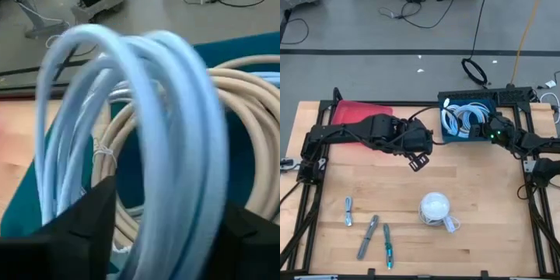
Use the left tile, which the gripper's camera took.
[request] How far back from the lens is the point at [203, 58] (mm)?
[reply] around 209 millimeters
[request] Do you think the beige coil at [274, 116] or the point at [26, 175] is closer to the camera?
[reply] the beige coil at [274, 116]
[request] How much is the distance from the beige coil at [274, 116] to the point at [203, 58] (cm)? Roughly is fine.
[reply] around 8 centimeters
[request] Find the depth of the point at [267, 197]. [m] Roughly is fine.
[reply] around 0.14 meters
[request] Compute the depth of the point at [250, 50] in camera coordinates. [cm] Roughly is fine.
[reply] around 19 centimeters
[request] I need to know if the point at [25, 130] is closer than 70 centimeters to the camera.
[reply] yes
